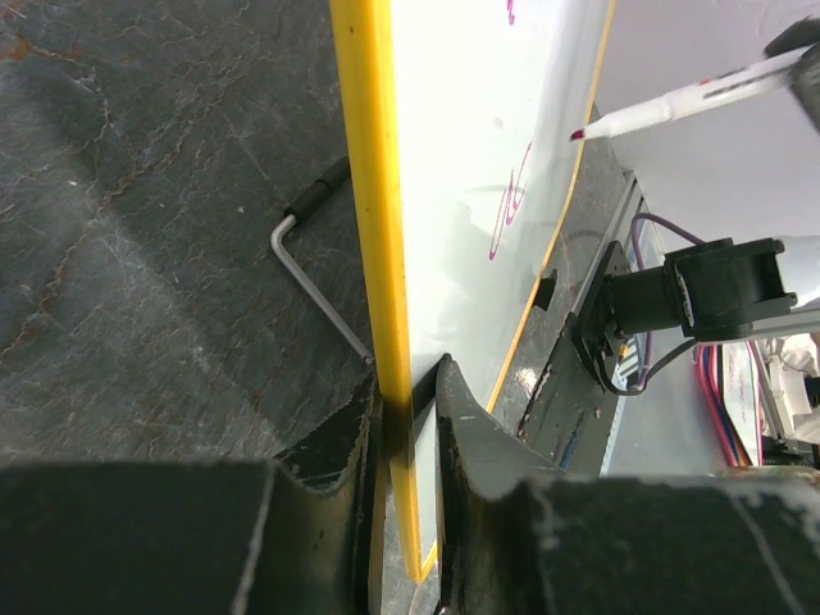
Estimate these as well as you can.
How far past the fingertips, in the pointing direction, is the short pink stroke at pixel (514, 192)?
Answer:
roughly 6.6 cm
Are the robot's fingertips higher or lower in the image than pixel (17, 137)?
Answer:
lower
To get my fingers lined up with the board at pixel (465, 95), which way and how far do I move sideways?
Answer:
1.2 cm right
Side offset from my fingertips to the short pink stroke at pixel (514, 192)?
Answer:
3.7 cm right
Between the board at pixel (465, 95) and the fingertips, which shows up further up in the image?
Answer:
the board at pixel (465, 95)
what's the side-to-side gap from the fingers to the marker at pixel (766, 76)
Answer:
11.6 cm right
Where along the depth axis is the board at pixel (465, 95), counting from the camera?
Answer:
roughly 10.2 cm
